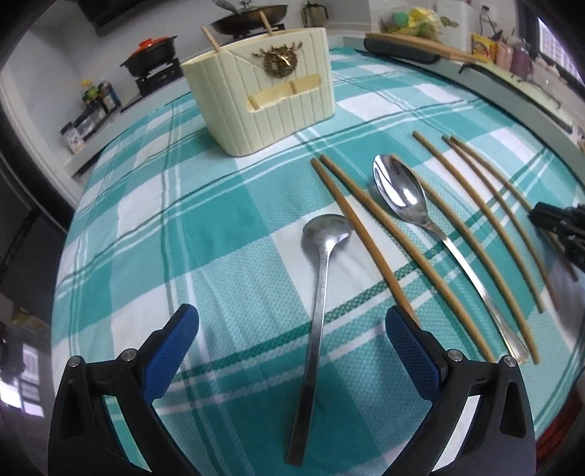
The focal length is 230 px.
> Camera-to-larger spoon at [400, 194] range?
6.0 inches
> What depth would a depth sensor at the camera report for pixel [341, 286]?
5.5 inches
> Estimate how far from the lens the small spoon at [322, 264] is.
5.8 inches
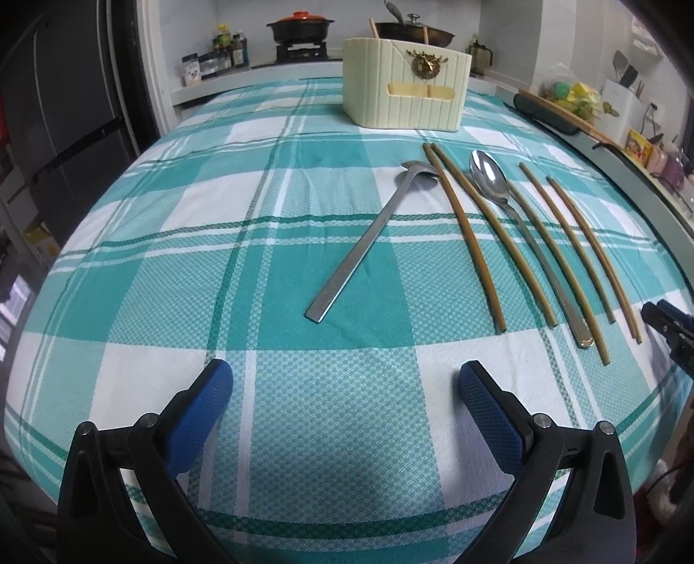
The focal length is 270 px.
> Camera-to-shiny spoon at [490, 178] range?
7.7 inches
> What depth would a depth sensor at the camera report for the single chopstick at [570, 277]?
5.5 inches
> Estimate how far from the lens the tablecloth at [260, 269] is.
5.7 inches
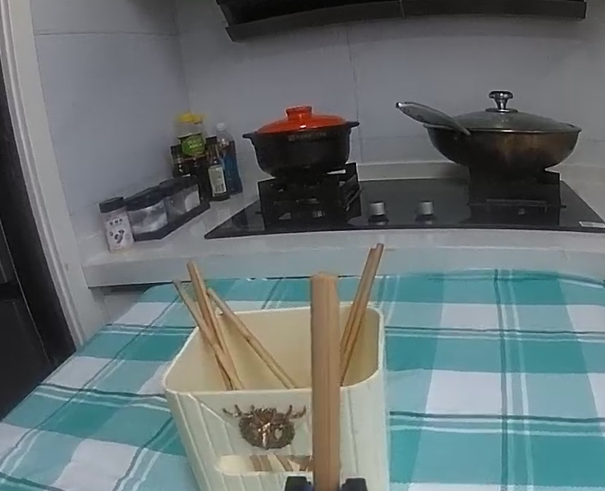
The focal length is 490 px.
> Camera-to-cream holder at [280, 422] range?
12.2 inches
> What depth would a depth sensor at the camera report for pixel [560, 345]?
20.4 inches
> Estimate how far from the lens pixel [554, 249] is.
26.6 inches
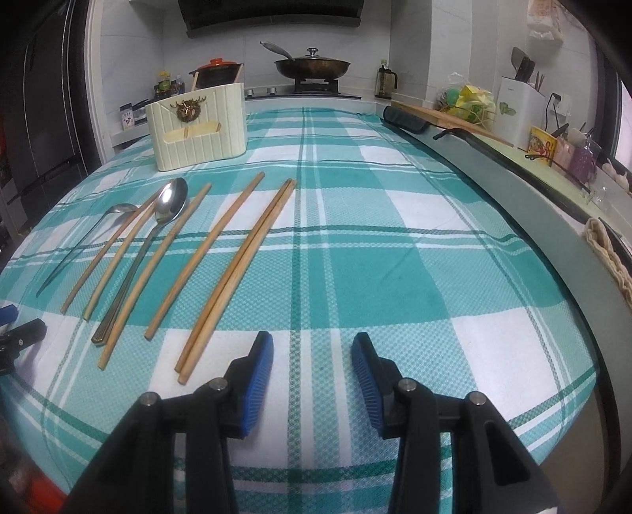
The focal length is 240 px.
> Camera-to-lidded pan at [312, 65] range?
26.3 inches
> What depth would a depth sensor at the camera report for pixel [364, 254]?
7.0 inches
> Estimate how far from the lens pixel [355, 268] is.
6.5 inches
